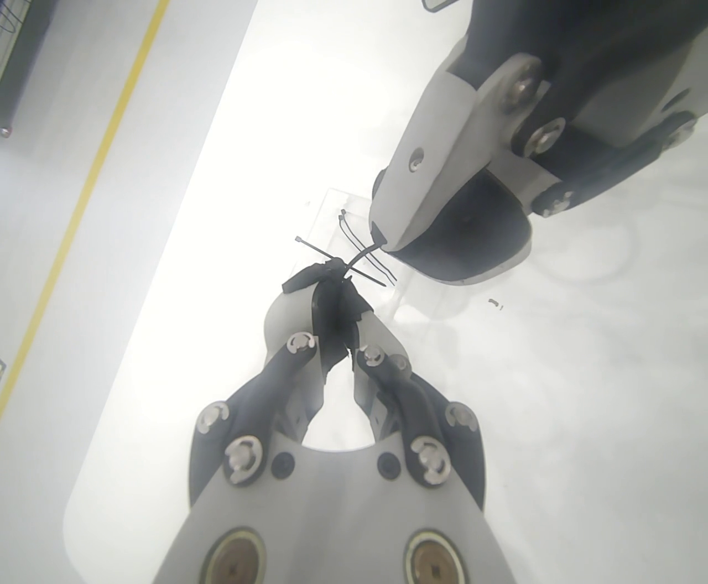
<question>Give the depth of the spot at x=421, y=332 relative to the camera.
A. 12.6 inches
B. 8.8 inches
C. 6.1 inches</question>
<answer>B. 8.8 inches</answer>
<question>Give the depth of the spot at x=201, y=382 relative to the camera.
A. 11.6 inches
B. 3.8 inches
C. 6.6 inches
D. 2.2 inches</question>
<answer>A. 11.6 inches</answer>
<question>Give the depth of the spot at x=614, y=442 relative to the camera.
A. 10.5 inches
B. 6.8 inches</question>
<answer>B. 6.8 inches</answer>
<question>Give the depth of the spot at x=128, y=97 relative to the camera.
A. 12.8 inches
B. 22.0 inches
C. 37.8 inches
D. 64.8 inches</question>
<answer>C. 37.8 inches</answer>
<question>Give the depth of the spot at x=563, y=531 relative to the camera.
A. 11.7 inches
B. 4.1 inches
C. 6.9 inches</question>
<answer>C. 6.9 inches</answer>
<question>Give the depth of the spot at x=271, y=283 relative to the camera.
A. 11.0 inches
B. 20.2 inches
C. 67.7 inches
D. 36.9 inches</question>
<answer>A. 11.0 inches</answer>
